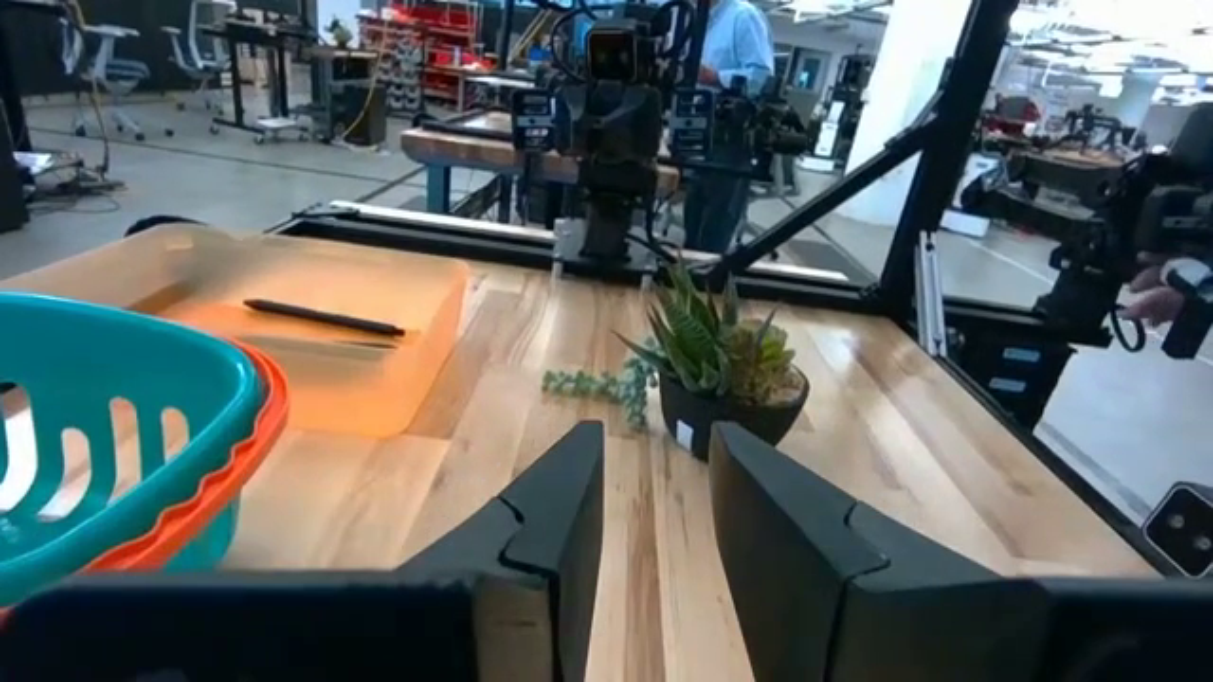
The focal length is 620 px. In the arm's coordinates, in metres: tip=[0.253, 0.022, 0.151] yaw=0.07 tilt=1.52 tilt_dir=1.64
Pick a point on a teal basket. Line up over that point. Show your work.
Teal basket: pixel (90, 353)
Going straight down, the gripper lands: below the picture
Offset right in the picture ≈ -0.250 m
Offset up in the picture ≈ 0.171 m
Picture right, in the arm's axes = (cos(yaw), sin(yaw)) = (cos(0.07), sin(0.07)) = (0.998, 0.070)
Picture up, in the arm's axes = (-sin(yaw), cos(yaw)) = (-0.070, 0.998)
Move = offset right × picture right + offset up × picture up = -0.250 × (0.998, 0.070) + 0.171 × (-0.070, 0.998) = (-0.261, 0.153) m
Target = tip + move = (0.253, 0.022) + (-0.261, 0.153) = (-0.008, 0.175) m
Distance to move = √((-0.261)² + 0.153²) = 0.303 m
Already lined up (within 0.02 m)? 0.303 ≥ 0.02, so no
